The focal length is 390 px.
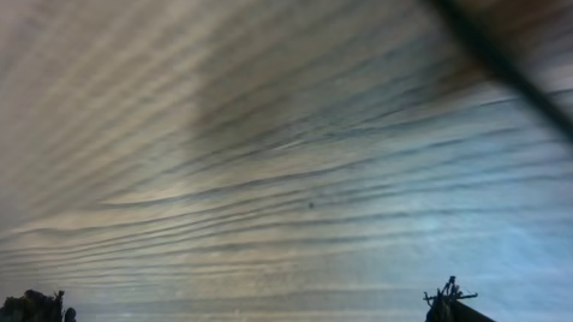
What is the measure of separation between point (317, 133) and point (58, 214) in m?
0.166

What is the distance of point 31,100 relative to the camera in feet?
0.556

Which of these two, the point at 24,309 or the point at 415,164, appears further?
the point at 415,164

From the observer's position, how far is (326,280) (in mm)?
173

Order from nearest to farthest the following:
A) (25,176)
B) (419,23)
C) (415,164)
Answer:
(419,23) < (415,164) < (25,176)

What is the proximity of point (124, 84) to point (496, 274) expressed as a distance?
0.512 ft

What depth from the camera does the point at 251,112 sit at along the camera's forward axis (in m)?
0.140

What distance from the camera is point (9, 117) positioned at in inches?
7.11

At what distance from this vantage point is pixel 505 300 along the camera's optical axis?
5.91 inches

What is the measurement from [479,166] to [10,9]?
0.600ft

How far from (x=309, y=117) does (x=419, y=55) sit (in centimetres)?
3.9

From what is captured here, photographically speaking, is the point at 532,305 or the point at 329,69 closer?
the point at 329,69

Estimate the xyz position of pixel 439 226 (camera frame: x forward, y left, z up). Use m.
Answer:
(0.142, -0.053, -0.023)

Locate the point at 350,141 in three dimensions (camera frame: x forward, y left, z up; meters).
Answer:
(0.135, -0.021, 0.007)

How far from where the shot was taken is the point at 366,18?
11.3cm

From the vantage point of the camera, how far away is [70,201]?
0.660ft

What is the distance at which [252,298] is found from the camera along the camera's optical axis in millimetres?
196

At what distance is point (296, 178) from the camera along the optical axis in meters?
0.149

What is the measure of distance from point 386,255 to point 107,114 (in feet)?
0.422

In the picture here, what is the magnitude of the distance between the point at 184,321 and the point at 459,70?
0.658 feet

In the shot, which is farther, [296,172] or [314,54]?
[296,172]

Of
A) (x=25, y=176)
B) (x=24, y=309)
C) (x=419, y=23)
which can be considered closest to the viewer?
(x=24, y=309)

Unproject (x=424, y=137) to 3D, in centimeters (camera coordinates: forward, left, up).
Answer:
(12.6, -4.3, 0.7)
